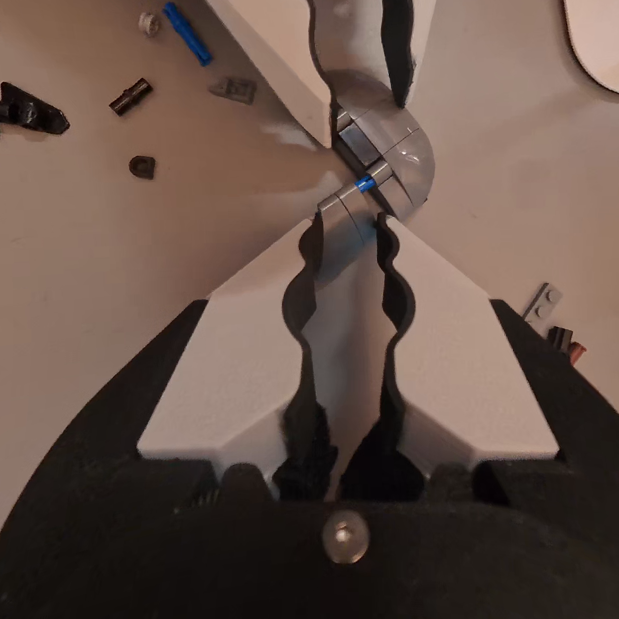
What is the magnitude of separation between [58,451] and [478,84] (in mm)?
180

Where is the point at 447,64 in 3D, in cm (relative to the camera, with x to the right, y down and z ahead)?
(5.9, -10.4, 15.1)

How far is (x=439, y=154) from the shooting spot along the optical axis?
0.507 ft

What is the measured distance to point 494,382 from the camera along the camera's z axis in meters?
0.073

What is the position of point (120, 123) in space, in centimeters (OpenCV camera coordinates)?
(-6.9, -7.1, 15.0)

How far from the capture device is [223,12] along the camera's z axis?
0.312ft

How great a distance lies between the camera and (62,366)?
0.157 metres

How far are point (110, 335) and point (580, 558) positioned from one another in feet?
0.496

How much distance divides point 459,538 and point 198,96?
15.9 centimetres

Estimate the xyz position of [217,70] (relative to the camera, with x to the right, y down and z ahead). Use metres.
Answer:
(-0.035, -0.094, 0.149)

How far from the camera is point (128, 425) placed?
0.073 meters

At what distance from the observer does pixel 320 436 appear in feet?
0.534

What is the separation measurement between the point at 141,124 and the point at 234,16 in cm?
7.0

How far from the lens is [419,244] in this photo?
111mm

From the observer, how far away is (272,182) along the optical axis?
15.4 centimetres

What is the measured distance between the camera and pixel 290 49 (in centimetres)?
10.4
